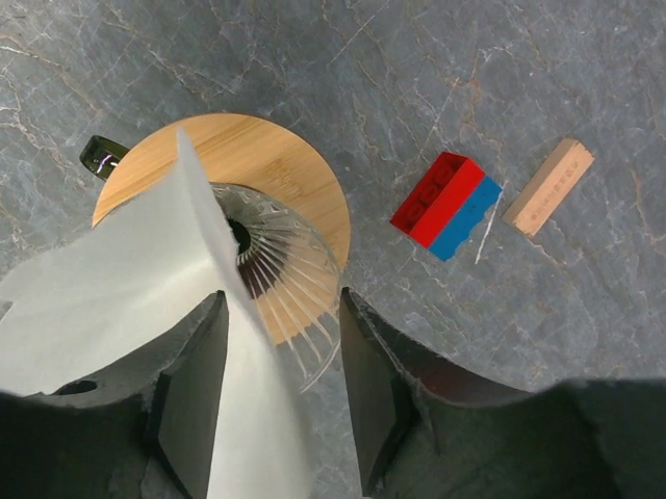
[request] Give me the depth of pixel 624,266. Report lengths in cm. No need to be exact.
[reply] 42cm
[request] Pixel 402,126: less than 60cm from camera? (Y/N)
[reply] Y
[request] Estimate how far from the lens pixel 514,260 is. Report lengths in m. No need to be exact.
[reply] 0.38m
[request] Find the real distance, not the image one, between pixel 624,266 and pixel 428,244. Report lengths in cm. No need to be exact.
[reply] 22cm
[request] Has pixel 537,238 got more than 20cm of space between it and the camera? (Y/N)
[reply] Y
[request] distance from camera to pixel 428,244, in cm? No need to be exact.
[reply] 32cm
